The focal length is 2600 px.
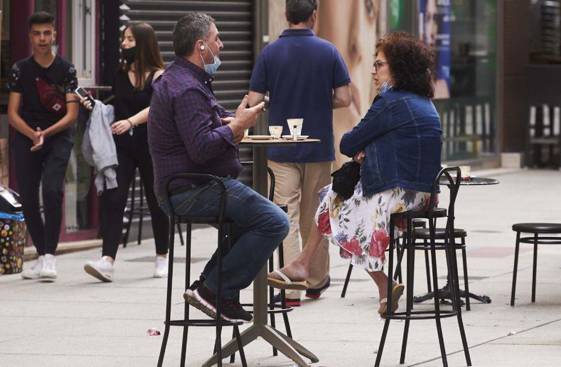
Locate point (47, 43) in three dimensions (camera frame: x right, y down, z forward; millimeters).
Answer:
(-1755, -1054, 19525)

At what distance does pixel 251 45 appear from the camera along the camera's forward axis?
1067 inches

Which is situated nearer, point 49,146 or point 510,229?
point 49,146

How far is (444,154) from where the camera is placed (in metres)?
36.3

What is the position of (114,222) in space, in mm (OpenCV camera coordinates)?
(-1234, 289, 19330)

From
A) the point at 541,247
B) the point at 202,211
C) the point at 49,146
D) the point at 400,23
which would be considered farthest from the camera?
the point at 400,23

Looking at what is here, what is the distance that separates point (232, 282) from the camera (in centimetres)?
1248

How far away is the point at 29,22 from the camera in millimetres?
19775

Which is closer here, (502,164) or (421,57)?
(421,57)

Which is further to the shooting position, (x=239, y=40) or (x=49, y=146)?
(x=239, y=40)

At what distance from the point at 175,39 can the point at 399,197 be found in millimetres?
1654

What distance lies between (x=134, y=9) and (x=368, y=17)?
7.65 m

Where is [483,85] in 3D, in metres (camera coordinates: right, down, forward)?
(2.95, -1.42, 37.77)

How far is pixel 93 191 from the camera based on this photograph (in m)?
23.2

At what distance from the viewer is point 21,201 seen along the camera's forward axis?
19595 millimetres

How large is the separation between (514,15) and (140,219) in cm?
1691

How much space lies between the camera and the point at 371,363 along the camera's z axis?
517 inches

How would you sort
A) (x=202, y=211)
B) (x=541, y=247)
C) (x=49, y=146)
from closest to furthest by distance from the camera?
(x=202, y=211), (x=49, y=146), (x=541, y=247)

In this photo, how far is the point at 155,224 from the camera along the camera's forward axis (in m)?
19.6

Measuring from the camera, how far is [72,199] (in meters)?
22.9

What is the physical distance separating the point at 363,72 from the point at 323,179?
1412cm

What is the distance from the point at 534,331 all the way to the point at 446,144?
2134 cm

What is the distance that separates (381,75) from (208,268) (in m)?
1.91
